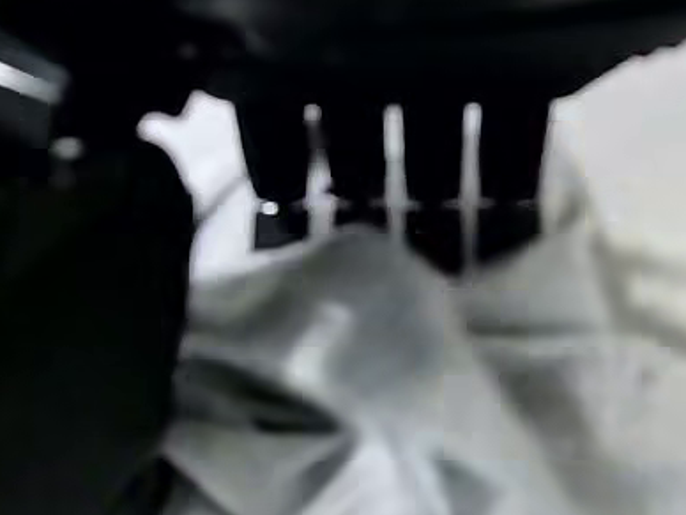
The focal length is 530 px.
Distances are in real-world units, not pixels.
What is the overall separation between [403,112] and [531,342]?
4.6 cm

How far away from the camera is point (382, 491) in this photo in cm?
8.7

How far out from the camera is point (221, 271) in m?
0.104

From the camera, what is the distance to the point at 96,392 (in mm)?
66

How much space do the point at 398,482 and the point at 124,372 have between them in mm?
45

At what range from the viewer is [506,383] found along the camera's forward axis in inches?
3.72

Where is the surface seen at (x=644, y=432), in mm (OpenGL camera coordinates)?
(50, -29, -85)

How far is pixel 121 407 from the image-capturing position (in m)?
0.070

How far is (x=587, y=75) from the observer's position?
63 mm

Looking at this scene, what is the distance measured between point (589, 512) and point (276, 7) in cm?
8.6

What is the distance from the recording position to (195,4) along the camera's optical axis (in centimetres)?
5.4

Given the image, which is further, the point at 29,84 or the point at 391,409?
the point at 391,409

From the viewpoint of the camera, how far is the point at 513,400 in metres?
0.093

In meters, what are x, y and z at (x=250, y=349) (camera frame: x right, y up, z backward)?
(-0.015, -0.015, -0.090)

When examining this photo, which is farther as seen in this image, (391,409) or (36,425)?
(391,409)

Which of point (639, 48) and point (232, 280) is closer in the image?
point (639, 48)

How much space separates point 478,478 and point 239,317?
0.154ft

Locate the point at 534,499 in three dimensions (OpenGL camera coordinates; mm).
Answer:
(31, -39, -85)

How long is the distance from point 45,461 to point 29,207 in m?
0.028

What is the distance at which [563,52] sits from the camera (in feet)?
0.189

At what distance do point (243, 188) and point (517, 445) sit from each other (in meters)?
0.079
